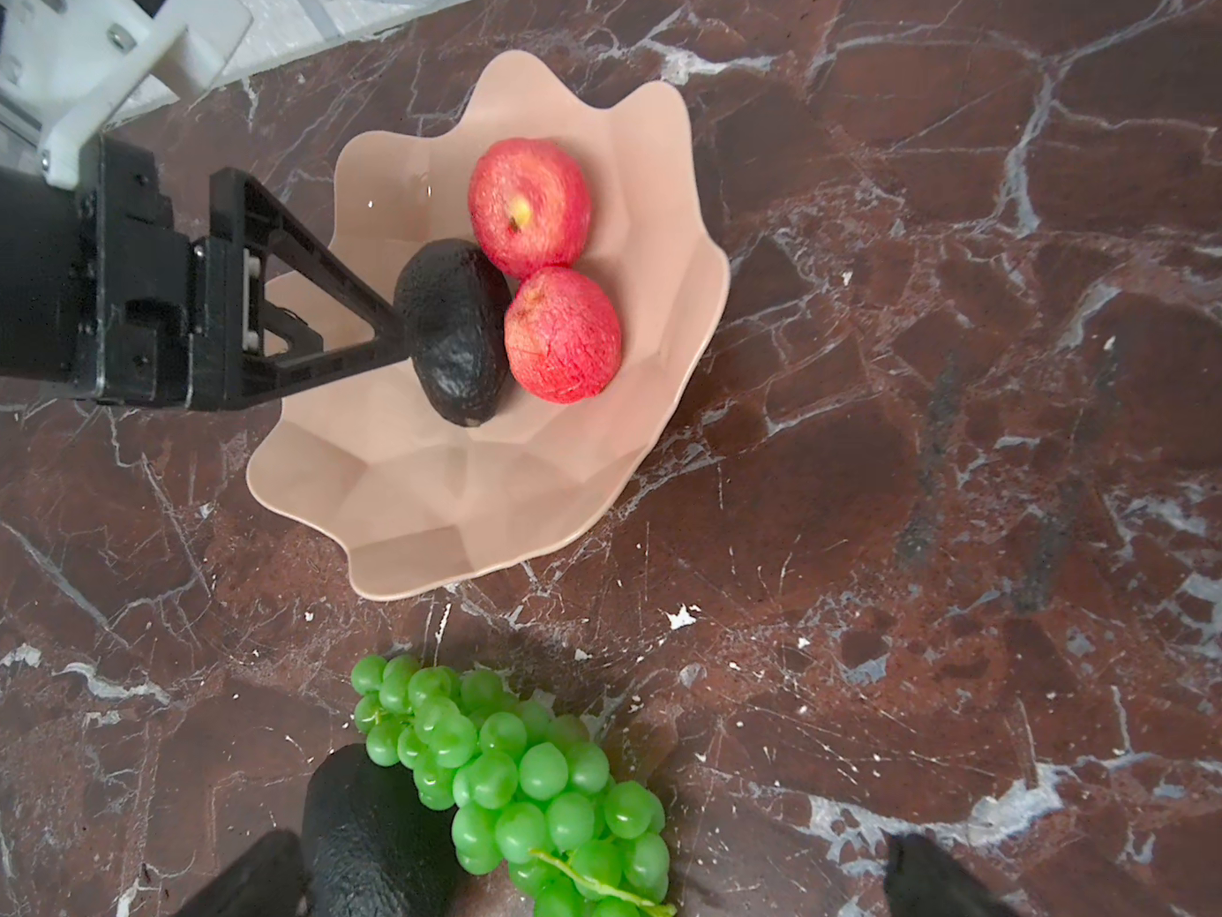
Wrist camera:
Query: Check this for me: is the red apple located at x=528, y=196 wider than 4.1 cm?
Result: Yes.
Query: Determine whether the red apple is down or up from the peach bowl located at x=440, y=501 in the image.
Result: Up.
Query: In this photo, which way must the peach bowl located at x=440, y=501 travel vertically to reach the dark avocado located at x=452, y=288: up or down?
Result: Up.
